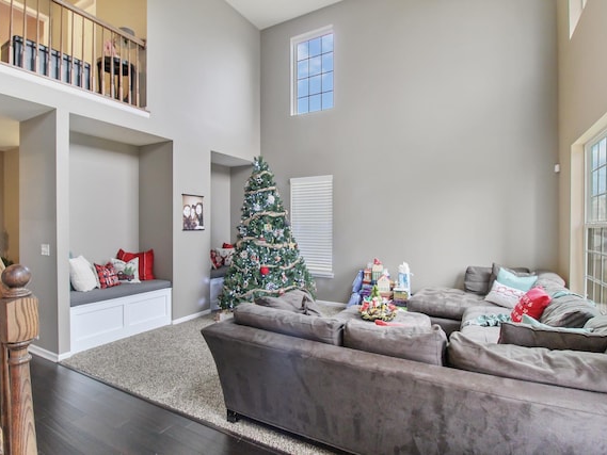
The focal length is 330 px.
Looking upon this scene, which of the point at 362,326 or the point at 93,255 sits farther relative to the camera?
the point at 93,255

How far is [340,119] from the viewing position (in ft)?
18.7

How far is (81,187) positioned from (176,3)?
2.92 m

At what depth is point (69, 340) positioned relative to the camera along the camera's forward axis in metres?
3.60

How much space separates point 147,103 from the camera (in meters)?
4.35

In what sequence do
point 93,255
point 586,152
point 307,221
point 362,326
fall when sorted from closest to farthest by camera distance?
1. point 362,326
2. point 586,152
3. point 93,255
4. point 307,221

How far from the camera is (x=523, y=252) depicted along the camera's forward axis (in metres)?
4.47

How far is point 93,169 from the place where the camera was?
4590 mm

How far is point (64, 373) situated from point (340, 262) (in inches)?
156

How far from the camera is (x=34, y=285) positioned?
3765 millimetres

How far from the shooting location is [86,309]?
378 centimetres

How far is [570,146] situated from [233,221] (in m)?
5.37

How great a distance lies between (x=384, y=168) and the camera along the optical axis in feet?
17.5

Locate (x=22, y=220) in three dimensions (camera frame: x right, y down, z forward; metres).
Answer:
(-3.28, -0.09, 3.85)

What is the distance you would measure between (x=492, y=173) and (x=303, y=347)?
158 inches

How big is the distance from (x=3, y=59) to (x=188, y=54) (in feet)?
7.13

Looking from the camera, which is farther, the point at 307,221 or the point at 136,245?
the point at 307,221

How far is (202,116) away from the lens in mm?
5144

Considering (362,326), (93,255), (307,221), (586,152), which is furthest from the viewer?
(307,221)

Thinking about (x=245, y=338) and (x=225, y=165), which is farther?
(x=225, y=165)

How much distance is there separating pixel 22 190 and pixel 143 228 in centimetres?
153

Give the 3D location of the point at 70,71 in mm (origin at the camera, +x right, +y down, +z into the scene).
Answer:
(-2643, -1770, 3747)

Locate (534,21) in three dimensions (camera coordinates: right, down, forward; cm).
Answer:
(304, -270, 438)
